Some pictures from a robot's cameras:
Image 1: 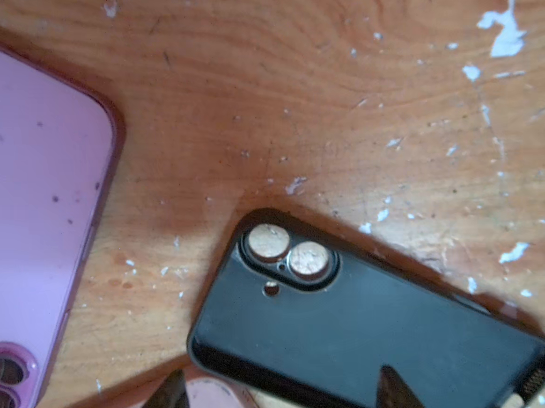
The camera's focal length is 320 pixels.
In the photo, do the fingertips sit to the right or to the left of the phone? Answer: right
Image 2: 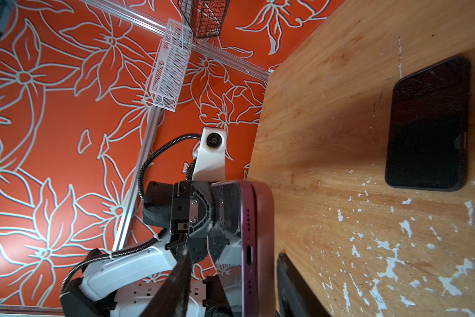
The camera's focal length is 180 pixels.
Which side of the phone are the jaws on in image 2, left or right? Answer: left
